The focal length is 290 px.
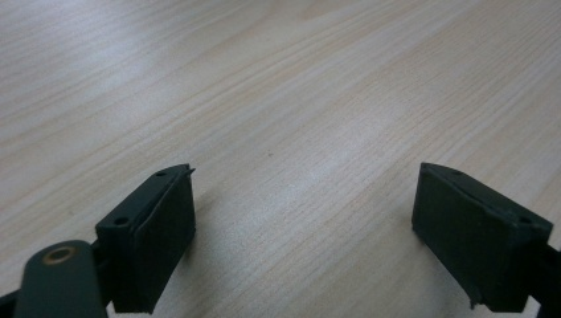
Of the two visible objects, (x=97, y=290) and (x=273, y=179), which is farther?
(x=273, y=179)

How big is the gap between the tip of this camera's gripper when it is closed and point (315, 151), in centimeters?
1.3

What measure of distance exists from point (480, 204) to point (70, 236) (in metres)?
0.125

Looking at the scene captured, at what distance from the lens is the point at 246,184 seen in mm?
111

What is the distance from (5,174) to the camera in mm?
112

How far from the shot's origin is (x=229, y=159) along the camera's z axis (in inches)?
4.57

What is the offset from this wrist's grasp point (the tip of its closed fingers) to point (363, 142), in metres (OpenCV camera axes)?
(0.025, -0.014, 0.007)

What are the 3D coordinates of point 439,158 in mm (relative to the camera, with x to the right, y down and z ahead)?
(65, 0, 117)

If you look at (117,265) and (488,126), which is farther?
(488,126)

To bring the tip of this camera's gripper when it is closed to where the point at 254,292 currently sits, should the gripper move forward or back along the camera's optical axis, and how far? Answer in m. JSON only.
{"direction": "back", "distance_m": 0.021}

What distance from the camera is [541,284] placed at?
57mm

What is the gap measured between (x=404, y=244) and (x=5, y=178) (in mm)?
153

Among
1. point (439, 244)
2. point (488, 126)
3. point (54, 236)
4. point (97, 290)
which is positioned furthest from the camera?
point (488, 126)

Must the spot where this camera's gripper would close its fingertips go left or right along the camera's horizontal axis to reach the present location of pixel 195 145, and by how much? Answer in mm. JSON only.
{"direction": "left", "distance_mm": 45}

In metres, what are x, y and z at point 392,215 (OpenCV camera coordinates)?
(0.041, 0.021, 0.106)

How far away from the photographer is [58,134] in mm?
121

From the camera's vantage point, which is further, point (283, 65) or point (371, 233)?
point (283, 65)

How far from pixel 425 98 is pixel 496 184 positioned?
4.7cm

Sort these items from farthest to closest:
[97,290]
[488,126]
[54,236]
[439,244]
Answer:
[488,126]
[54,236]
[439,244]
[97,290]

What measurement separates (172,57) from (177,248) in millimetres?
104

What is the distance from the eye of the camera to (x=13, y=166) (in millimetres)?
114

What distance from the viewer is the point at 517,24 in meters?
0.158

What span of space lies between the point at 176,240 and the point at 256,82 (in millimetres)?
85

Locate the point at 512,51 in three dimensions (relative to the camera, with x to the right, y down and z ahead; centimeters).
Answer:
(12.1, -5.6, 14.8)

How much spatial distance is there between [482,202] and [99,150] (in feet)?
0.433

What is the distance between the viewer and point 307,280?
95mm

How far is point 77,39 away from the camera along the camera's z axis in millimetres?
150
